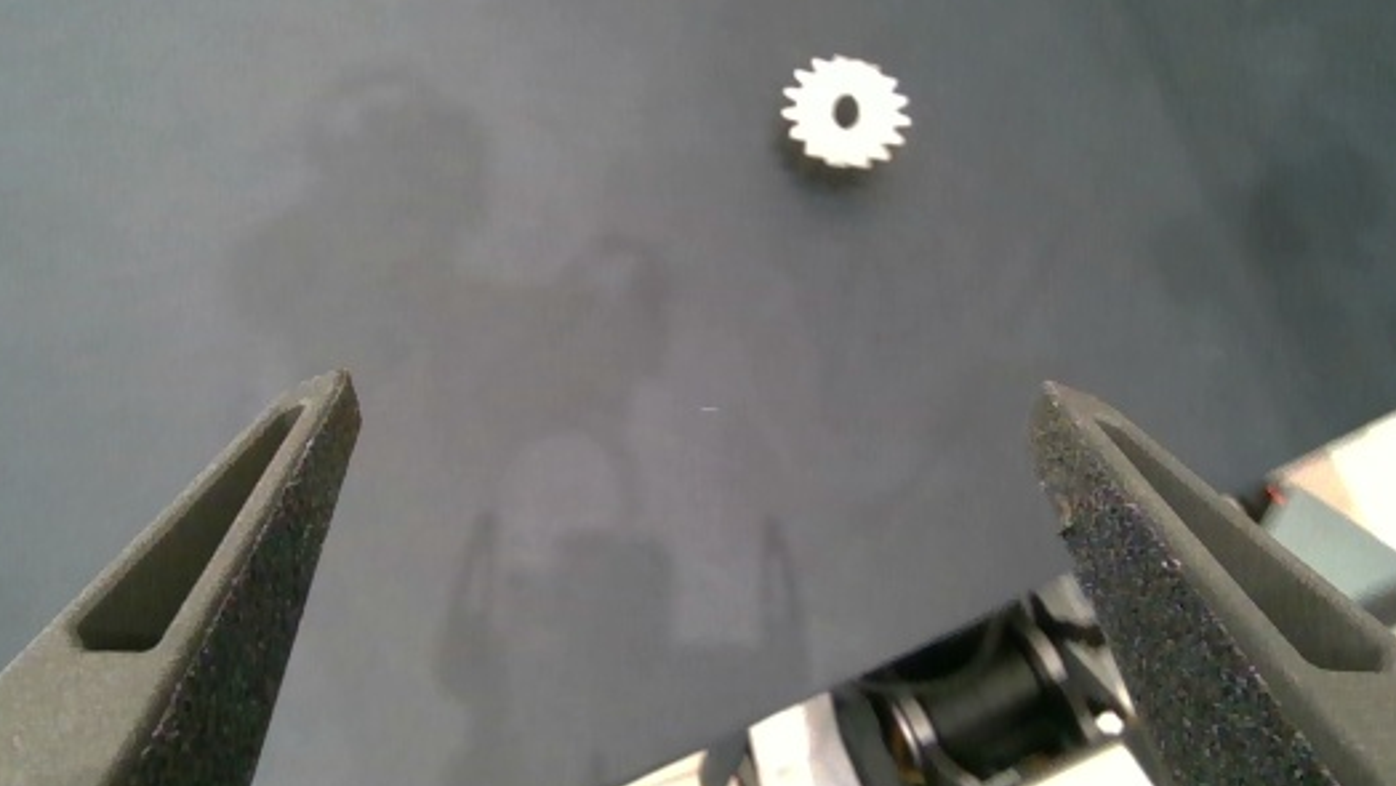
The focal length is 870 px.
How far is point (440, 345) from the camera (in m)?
0.329
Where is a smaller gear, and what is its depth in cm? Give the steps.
Location: (848, 99)
Endpoints: (790, 106), (909, 121)
Size in pixels = √((909 - 790)² + (121 - 106)²) = 120 px
True size ≈ 4.5 cm
Distance from the camera = focal length · true size / size in pixels = 870 · 4.5 / 120 = 32.6 cm
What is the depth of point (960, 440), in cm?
33.7
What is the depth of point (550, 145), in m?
0.339
